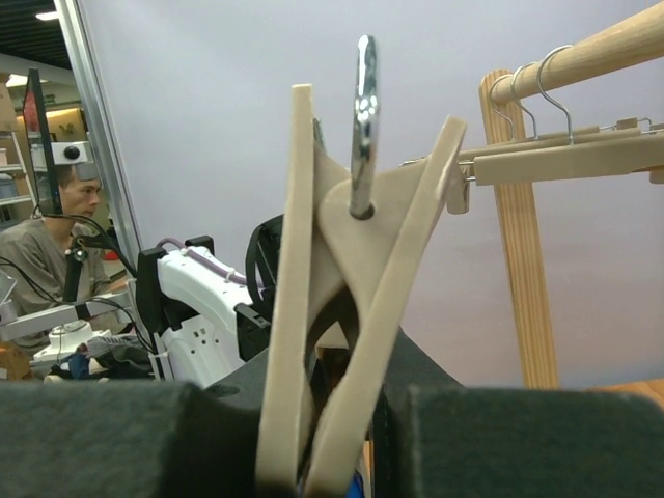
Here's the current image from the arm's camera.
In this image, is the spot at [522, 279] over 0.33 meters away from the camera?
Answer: yes
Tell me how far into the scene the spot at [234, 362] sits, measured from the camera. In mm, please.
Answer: 597 millimeters
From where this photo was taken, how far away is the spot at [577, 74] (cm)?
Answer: 32.0 centimeters
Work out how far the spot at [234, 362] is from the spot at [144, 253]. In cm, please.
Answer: 18.0 centimeters
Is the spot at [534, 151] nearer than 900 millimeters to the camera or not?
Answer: yes
